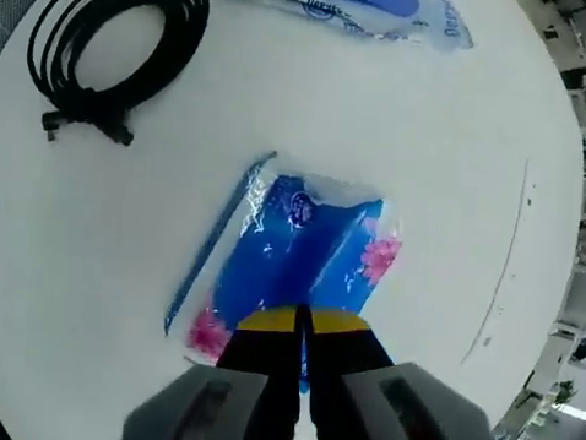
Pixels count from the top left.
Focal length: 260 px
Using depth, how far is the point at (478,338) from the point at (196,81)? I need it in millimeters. ~389 millimeters
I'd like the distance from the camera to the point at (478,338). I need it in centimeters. It's about 23.9 centimeters away.
